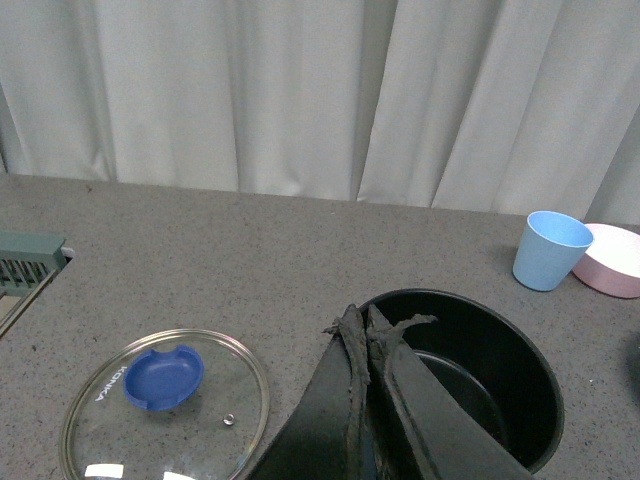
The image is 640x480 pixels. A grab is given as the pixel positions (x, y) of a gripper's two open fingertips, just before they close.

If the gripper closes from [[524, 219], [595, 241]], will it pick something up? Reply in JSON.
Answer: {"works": false, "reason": "slips"}

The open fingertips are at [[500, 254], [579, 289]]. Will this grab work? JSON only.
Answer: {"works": false, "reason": "misses"}

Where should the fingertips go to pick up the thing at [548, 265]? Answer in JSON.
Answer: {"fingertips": [[514, 233], [588, 262]]}

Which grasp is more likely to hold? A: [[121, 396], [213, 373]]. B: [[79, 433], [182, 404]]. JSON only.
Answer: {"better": "A", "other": "finger_hits_object"}

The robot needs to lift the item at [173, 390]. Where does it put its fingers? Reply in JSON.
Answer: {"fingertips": [[115, 415], [218, 376]]}

